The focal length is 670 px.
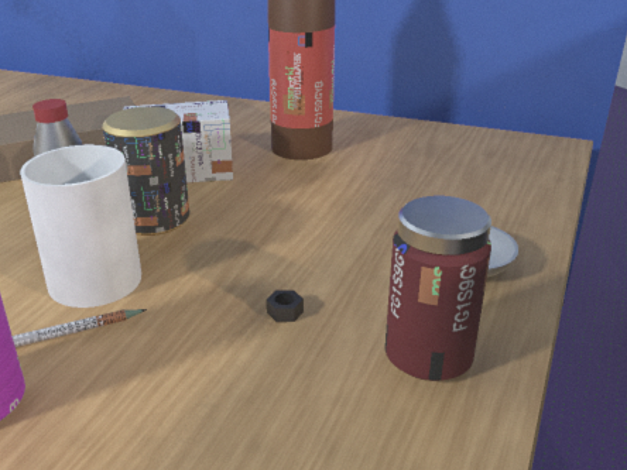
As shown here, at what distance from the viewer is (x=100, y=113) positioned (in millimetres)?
824

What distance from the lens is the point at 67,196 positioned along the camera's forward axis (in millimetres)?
494

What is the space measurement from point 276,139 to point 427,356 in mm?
423

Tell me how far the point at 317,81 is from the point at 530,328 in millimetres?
377

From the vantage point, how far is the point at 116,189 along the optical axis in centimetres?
51.8

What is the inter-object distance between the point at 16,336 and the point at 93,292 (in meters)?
0.071

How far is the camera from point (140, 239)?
64.4 centimetres

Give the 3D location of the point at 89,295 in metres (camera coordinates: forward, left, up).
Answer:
(0.540, 0.185, -0.050)

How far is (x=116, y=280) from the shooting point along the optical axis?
546mm

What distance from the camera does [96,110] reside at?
0.834m

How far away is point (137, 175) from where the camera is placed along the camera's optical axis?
24.14 inches

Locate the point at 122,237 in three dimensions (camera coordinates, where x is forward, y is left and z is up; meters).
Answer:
(0.538, 0.157, -0.002)

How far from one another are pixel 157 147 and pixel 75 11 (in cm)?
65.7

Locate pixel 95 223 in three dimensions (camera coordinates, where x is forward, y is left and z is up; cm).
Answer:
(51.3, 17.1, 0.9)

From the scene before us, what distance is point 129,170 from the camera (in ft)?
2.005

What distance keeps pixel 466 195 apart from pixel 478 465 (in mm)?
367

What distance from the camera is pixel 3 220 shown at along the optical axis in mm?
676
